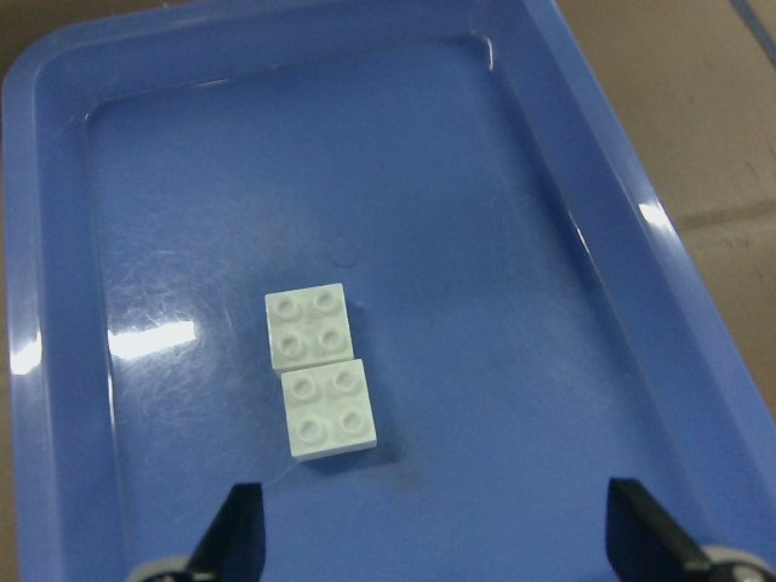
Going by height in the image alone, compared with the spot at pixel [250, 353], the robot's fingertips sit lower.
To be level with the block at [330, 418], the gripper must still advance 5.3 cm.
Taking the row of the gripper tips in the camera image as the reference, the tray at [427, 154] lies above it.
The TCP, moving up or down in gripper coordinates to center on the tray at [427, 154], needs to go 11.2 cm up.
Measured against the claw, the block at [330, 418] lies left.
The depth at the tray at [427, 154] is 28.1 cm.
